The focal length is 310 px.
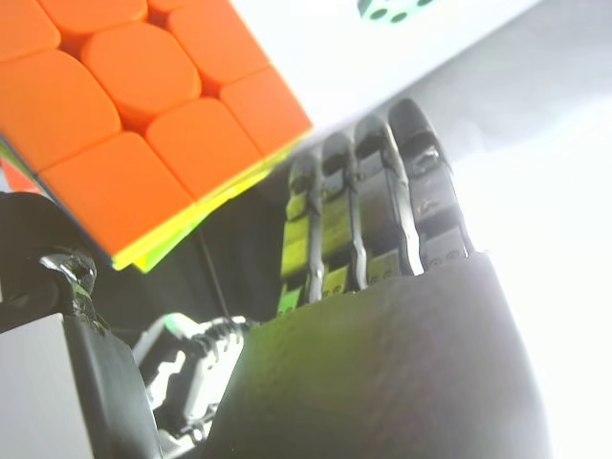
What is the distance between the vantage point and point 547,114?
12.52 inches

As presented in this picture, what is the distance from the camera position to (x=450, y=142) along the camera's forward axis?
1.309 ft

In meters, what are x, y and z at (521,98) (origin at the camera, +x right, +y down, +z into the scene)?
(0.205, -0.154, 0.330)

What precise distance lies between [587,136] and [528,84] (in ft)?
0.26

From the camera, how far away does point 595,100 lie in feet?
0.94

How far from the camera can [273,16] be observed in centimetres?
19.2

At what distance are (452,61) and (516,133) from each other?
0.11 m

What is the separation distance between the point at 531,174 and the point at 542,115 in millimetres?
62

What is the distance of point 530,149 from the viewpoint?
0.34 meters

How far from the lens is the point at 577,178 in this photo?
0.32m

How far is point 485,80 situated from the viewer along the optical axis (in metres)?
0.35

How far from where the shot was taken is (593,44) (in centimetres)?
27.3

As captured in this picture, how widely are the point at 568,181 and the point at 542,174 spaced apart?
2.5 cm

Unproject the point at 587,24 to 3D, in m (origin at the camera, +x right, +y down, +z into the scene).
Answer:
(0.233, -0.197, 0.272)

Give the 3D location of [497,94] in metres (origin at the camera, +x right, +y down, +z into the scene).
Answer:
(0.187, -0.165, 0.345)

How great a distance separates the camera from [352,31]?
0.784 feet

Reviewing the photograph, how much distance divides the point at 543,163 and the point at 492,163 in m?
0.05
